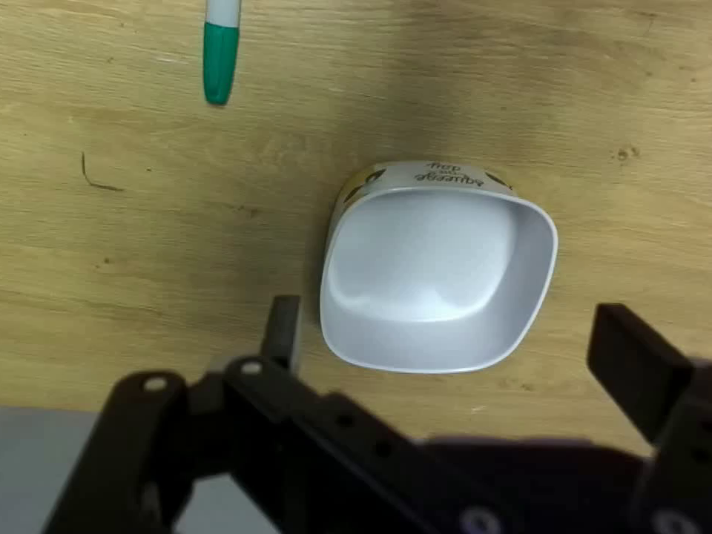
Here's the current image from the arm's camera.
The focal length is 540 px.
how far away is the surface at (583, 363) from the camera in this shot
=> 56.6 cm
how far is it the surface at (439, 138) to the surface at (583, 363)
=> 29.9 cm
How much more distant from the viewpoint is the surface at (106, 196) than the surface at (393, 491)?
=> 33.9 cm
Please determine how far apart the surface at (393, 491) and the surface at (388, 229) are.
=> 37.8 cm
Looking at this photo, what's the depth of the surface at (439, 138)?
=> 41.7 cm
